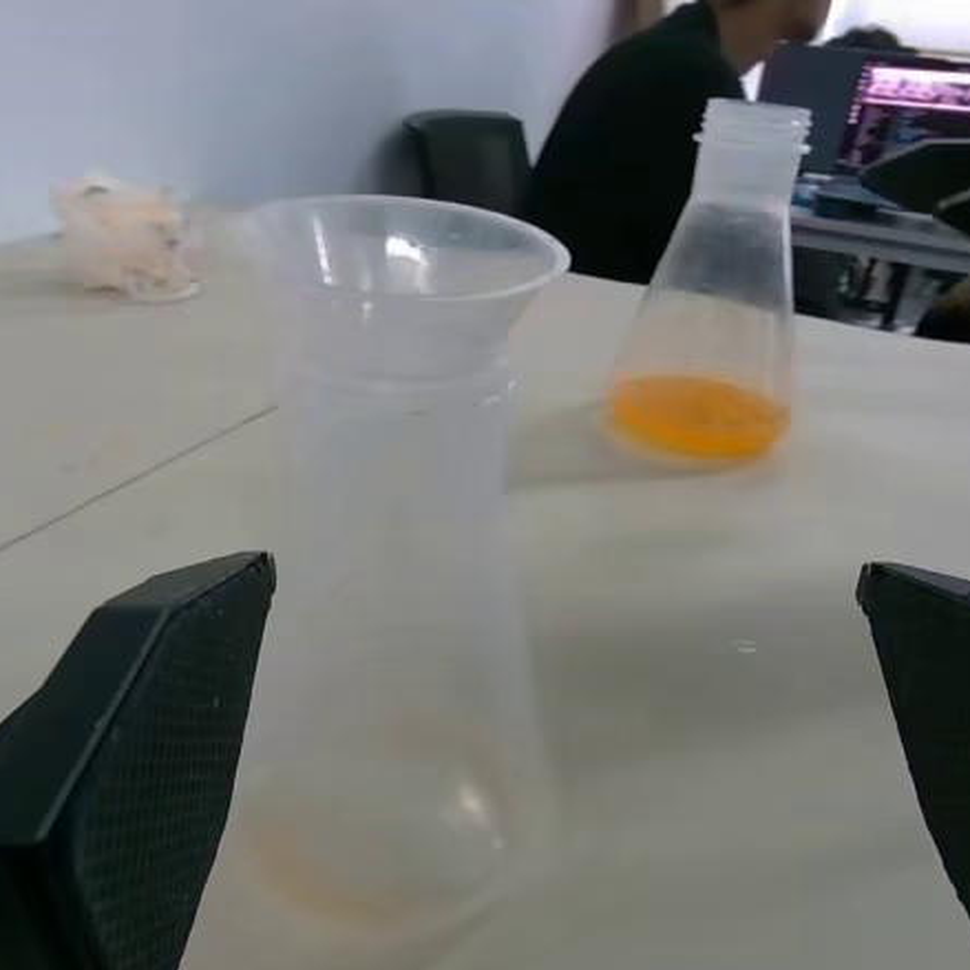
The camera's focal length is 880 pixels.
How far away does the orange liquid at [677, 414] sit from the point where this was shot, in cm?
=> ~44cm
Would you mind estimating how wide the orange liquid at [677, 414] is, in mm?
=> ~41mm
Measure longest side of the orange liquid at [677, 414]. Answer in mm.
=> ~90mm
